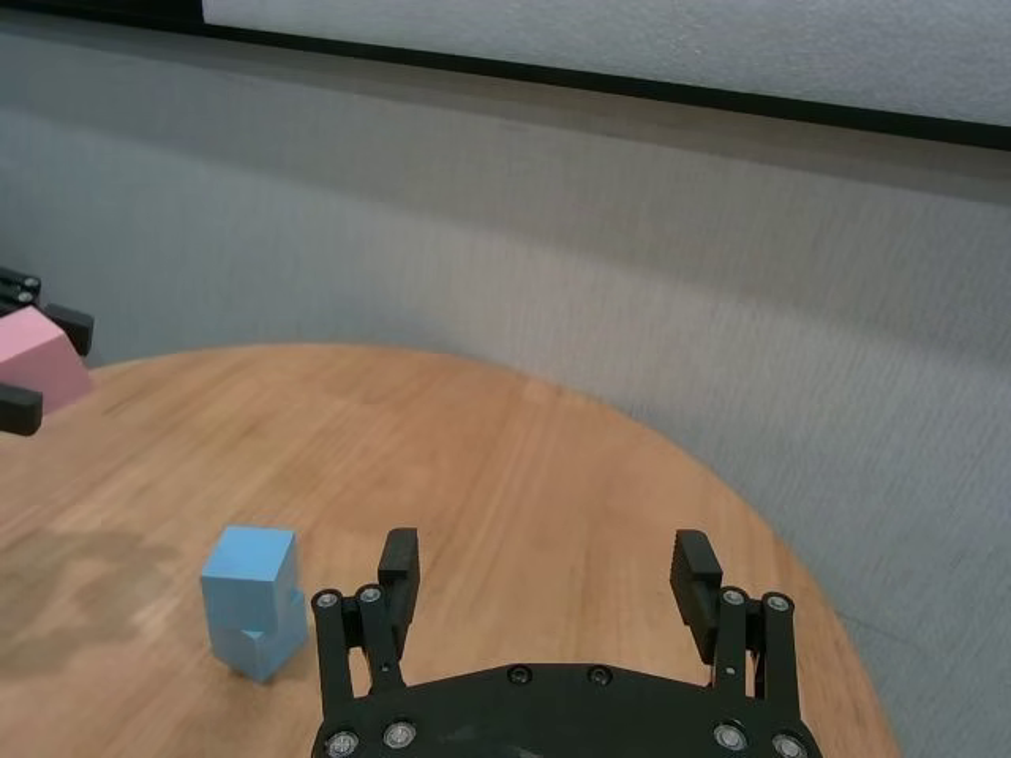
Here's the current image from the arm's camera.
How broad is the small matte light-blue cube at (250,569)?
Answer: 3.9 cm wide.
